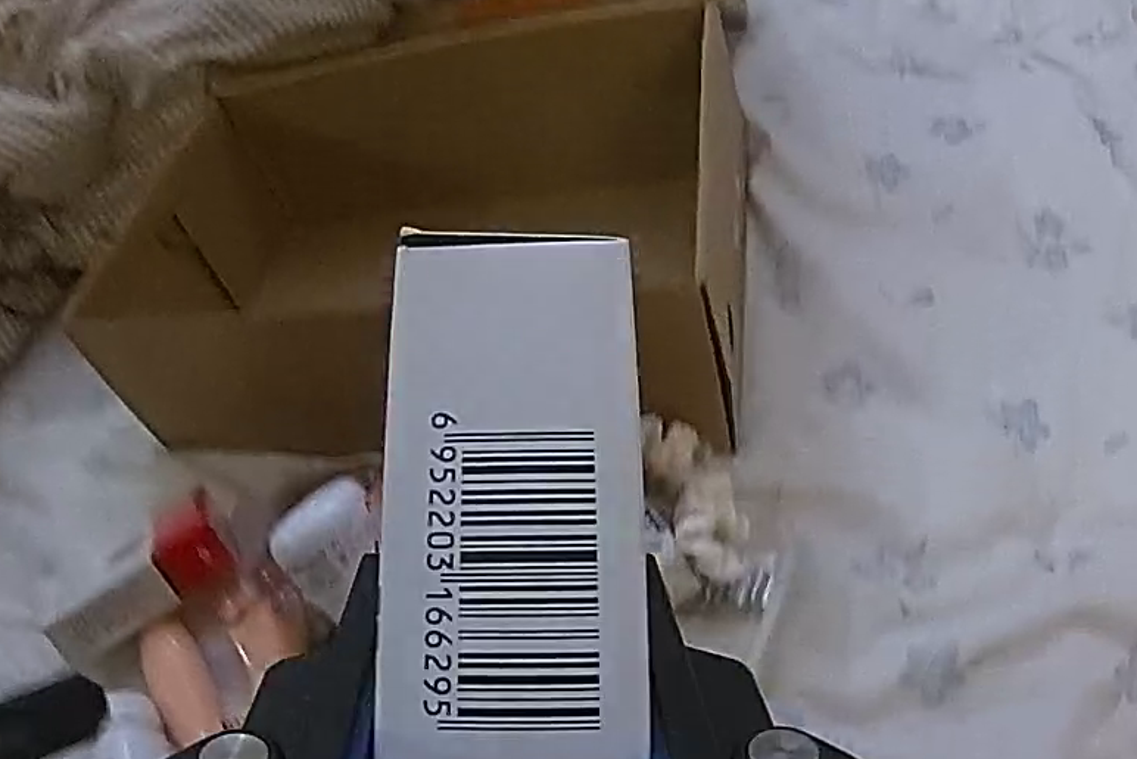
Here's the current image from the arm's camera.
(1) Give me the longest visible dimension of the barcode.
Solution: 0.031m.
(2) Please work out how wide the barcode is.
Solution: 0.015m.
